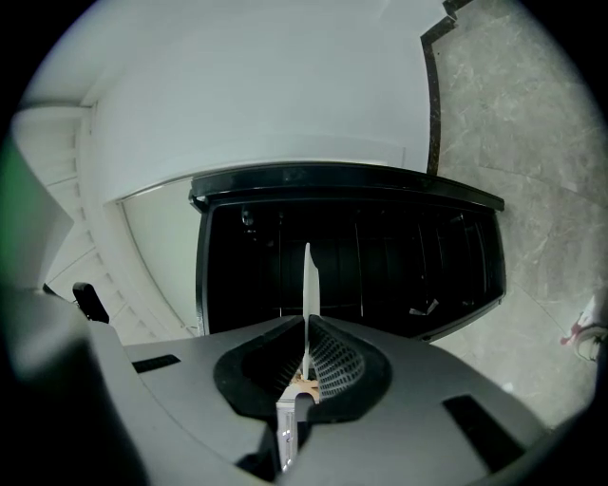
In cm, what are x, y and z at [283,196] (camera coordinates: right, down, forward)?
(-5.0, -10.4, 30.0)

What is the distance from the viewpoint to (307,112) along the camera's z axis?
53.7 cm

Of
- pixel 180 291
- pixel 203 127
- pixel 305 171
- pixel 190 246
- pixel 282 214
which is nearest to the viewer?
pixel 305 171

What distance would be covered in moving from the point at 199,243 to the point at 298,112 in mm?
711

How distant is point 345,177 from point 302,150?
49.2cm

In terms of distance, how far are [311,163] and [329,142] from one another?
1.631ft

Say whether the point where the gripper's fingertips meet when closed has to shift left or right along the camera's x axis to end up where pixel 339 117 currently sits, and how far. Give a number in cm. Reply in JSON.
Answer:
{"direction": "right", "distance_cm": 17.0}

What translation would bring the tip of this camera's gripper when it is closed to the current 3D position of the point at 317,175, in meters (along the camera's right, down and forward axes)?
(0.030, -0.194, 0.164)

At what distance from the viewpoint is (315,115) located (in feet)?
1.789

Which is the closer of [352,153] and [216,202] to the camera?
[216,202]

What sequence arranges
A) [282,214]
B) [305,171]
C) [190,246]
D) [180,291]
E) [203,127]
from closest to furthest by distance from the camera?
[305,171]
[282,214]
[203,127]
[190,246]
[180,291]

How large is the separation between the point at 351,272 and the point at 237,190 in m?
0.527

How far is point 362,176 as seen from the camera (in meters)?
0.268

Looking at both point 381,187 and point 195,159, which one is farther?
point 195,159

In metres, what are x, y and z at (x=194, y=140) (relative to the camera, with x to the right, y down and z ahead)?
(-0.598, -0.559, 0.538)

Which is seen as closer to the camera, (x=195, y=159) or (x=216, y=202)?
(x=216, y=202)

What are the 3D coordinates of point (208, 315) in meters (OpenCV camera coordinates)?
(-0.212, 0.154, 0.254)

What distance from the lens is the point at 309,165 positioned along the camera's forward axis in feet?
0.860

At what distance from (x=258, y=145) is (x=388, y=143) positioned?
674mm

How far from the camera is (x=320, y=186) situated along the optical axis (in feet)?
0.927

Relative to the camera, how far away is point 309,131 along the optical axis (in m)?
0.583

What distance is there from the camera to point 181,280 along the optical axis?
1.200 m

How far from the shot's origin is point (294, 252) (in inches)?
23.74

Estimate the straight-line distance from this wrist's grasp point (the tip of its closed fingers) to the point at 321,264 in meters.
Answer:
0.504

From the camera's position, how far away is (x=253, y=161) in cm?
64.0

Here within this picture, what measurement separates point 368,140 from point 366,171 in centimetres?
55.2

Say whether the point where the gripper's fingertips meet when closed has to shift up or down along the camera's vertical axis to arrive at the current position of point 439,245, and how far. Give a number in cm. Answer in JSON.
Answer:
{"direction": "up", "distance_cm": 5.0}
